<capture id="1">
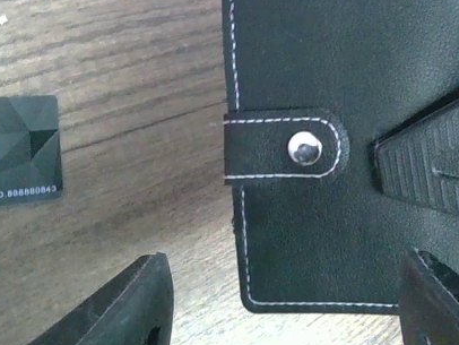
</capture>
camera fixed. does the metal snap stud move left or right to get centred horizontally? Left
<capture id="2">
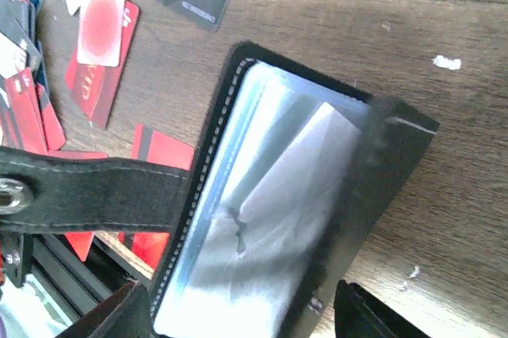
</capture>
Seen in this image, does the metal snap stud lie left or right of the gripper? Left
